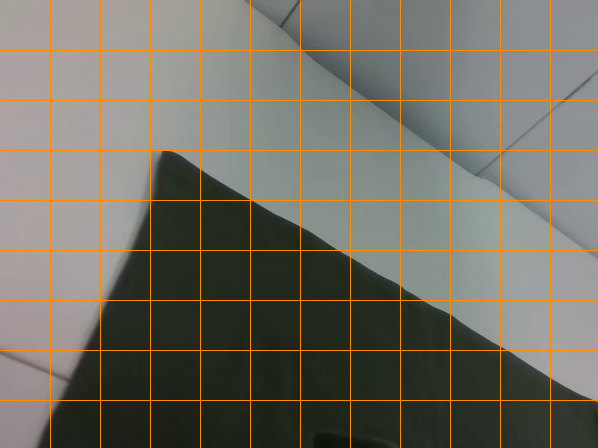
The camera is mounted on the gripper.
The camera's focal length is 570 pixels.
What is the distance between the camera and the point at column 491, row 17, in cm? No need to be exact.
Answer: 71 centimetres
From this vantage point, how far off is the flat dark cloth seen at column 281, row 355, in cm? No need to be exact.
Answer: 37 centimetres
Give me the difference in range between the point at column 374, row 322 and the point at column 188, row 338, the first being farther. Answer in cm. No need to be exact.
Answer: 12 centimetres
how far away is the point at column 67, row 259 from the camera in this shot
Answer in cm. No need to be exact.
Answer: 33 centimetres
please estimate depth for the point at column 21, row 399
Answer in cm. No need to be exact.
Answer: 26 centimetres
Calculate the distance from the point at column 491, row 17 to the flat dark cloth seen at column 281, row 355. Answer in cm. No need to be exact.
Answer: 55 centimetres
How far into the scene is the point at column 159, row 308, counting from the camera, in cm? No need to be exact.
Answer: 34 centimetres
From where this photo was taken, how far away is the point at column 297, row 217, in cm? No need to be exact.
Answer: 49 centimetres
